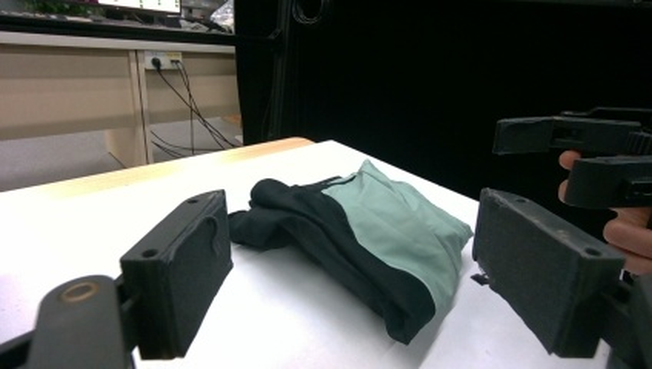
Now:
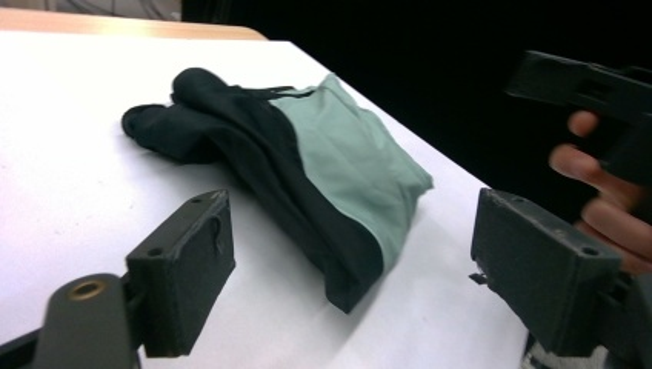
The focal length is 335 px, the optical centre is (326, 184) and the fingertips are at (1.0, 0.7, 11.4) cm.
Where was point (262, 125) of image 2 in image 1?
[317, 209]
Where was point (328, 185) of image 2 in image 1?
[377, 247]
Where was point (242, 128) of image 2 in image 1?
[302, 214]
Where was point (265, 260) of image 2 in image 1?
[336, 315]
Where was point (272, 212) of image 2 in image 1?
[336, 274]
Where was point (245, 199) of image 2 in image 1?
[314, 269]
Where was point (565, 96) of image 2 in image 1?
[545, 144]
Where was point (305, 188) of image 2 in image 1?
[358, 251]
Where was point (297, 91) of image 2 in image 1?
[343, 179]
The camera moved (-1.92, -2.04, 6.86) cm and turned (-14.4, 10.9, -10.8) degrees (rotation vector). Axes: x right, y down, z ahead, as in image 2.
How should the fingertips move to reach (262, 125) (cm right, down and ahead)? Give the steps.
In image 1: (317, 209)
Lens distortion: small, but the shift is too small to rely on once the turn is undone
Estimated depth ≈ 23.7 cm
Right of the camera = (x − centre x) × depth / focal length = (262 − 326) × 23.7 / 335 = -4.5 cm
Down from the camera = (y − centre y) × depth / focal length = (125 − 184) × 23.7 / 335 = -4.2 cm
From the fingertips = (right, down, depth) − fingertips = (-4.5, -4.2, 23.7) − (1.0, 0.7, 11.4) = (-5.5, -4.9, 12.3) cm
Between the fingers? no
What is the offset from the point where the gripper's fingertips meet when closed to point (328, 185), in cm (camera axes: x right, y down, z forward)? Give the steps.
In image 1: (377, 247)
Lens distortion: small
Corrected for the turn = (377, 247) rotated by (14.4, -10.9, 10.8) degrees = (308, 164)
Shift in y = 164 − 185 = -21 px
Pixels from centre = 164 − 184 = -20 px
Depth = (focal length × move down − pixels from centre × move ahead) / shift = (335 × (-2.04) − (-20) × 6.86) / (-21) = (-683.4 − (-137.2)) / (-21) = -546.2 / (-21) = 26.0 cm
Right of the camera = (x − centre x) × depth / focal length = (328 − 326) × 26.0 / 335 = 0.2 cm
Down from the camera = (y − centre y) × depth / focal length = (185 − 184) × 26.0 / 335 = 0.1 cm
From the fingertips = (right, down, depth) − fingertips = (0.2, 0.1, 26.0) − (1.0, 0.7, 11.4) = (-0.8, -0.6, 14.6) cm
Between the fingers? no
